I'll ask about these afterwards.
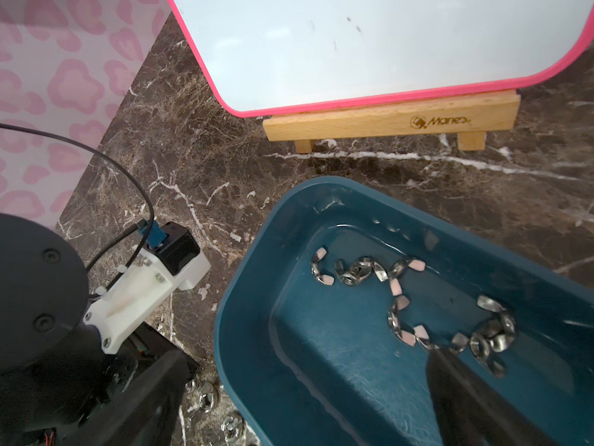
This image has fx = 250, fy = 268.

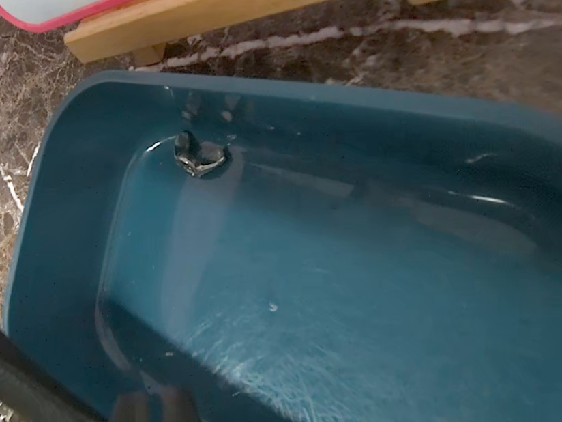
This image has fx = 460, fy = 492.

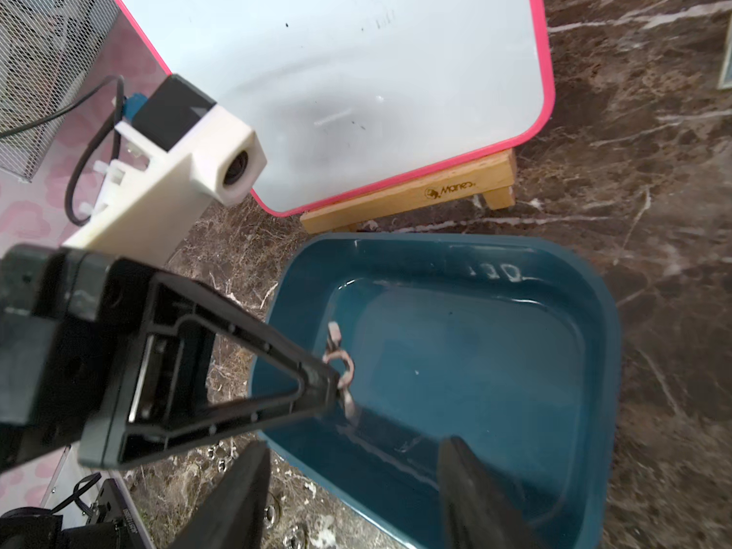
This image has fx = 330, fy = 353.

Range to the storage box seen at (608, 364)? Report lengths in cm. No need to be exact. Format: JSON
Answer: {"result_cm": 15}
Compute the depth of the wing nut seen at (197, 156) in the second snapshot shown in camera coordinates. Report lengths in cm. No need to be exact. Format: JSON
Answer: {"result_cm": 25}
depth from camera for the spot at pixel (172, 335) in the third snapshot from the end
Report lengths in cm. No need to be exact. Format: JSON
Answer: {"result_cm": 30}
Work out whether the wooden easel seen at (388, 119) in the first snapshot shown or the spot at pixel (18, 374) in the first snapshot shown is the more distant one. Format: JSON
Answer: {"result": "wooden easel seen at (388, 119) in the first snapshot shown"}
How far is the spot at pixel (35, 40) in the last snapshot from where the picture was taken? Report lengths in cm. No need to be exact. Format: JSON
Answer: {"result_cm": 42}
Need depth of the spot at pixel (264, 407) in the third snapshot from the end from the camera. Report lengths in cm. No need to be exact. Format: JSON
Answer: {"result_cm": 17}
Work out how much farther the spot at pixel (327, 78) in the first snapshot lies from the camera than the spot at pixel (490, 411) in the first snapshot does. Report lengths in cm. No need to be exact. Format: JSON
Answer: {"result_cm": 14}
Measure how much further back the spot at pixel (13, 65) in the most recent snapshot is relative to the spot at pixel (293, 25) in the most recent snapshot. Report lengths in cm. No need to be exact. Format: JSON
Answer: {"result_cm": 18}
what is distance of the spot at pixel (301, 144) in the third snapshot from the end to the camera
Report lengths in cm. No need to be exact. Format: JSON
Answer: {"result_cm": 27}
